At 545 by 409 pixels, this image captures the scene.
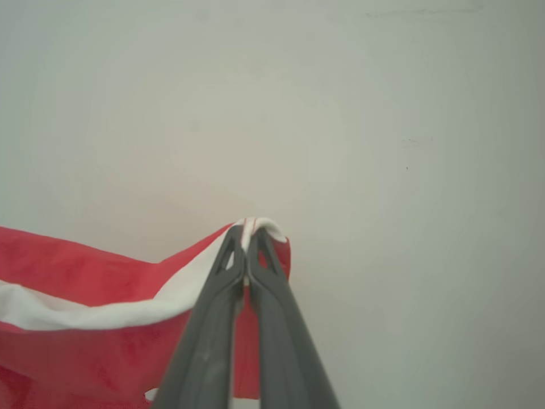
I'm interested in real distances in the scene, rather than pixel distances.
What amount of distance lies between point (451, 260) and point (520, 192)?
4.38 inches

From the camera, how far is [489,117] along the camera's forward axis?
0.34 metres

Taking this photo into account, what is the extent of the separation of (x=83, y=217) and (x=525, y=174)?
59.5 centimetres

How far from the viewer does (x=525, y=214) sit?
0.34m

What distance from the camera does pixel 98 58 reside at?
14.16 inches

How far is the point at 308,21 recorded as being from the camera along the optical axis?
35.0 centimetres

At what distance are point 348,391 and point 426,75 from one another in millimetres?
429

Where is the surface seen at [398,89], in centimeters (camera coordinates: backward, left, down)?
(-34.8, -15.5, -14.1)

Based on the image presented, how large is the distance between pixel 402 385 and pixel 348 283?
0.547 feet

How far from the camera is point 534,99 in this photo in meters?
0.33

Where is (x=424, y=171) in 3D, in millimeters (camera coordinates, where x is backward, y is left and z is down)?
(-355, -188, -40)

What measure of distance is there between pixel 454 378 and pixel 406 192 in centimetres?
26.1

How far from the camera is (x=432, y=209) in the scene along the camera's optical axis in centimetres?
35.6

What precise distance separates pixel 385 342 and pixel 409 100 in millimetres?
317

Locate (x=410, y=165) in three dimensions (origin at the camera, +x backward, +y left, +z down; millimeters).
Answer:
(-357, -172, -48)

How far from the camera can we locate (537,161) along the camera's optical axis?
0.33 metres

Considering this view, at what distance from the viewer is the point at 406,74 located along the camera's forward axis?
34.7 cm

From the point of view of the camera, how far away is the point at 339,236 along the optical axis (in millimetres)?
377
